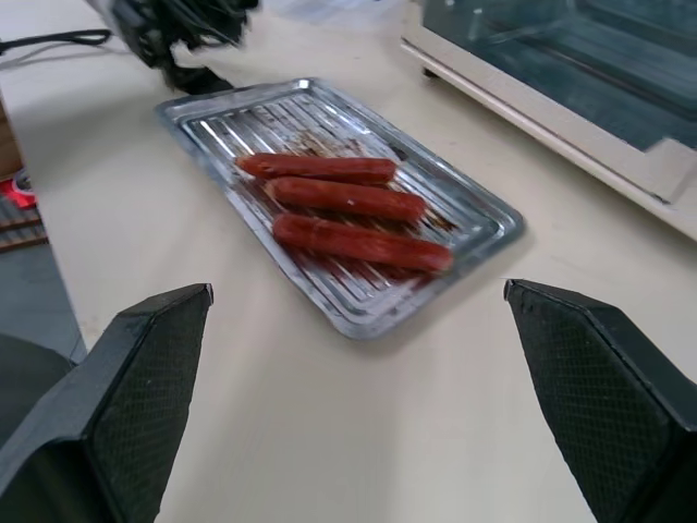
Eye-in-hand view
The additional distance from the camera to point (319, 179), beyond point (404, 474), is 10.0 centimeters.
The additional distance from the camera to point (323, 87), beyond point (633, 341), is 31.0 centimeters.
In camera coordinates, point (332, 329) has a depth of 22.4 centimeters.
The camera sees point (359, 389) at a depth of 20.1 centimeters.
